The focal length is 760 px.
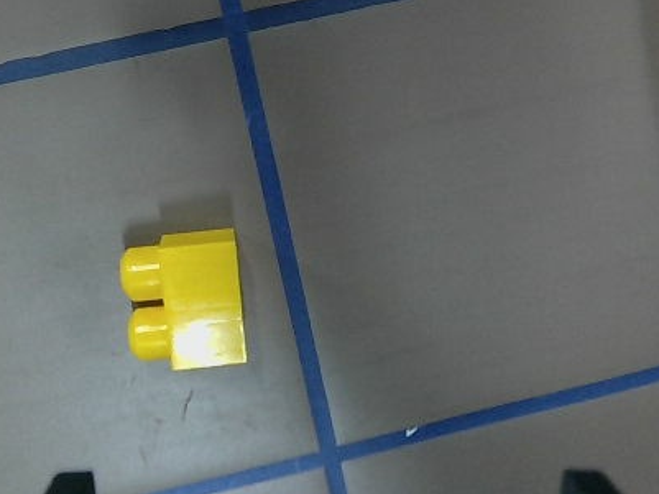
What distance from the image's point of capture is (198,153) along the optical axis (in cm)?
38.0

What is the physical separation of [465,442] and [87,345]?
217 millimetres

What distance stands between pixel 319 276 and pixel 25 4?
200mm

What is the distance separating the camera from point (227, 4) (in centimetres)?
36.5

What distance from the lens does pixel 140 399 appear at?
405 mm

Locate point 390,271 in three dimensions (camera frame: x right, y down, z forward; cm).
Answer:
(3.2, 1.3, 41.3)

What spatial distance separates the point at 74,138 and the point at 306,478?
225 millimetres

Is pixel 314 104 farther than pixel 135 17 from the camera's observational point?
Yes

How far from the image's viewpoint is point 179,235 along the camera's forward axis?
0.38 meters

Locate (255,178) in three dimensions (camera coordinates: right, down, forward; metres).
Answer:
(-0.038, -0.035, 0.388)

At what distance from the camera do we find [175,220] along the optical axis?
386mm

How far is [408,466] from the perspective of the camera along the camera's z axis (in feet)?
1.45

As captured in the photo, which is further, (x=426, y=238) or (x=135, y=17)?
(x=426, y=238)

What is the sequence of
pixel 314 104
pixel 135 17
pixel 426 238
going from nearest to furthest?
pixel 135 17
pixel 314 104
pixel 426 238

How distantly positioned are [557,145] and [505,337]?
109 millimetres

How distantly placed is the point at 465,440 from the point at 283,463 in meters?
0.10

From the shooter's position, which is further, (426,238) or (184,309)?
(426,238)

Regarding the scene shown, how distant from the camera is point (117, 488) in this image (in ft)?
1.36

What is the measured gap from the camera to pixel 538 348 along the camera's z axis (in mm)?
438

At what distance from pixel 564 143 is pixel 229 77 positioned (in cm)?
18.0

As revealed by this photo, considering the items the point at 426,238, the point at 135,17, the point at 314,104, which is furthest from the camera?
the point at 426,238

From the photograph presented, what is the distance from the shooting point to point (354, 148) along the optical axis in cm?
39.3

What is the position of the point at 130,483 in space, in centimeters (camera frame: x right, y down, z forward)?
(-10.8, 12.9, 41.5)
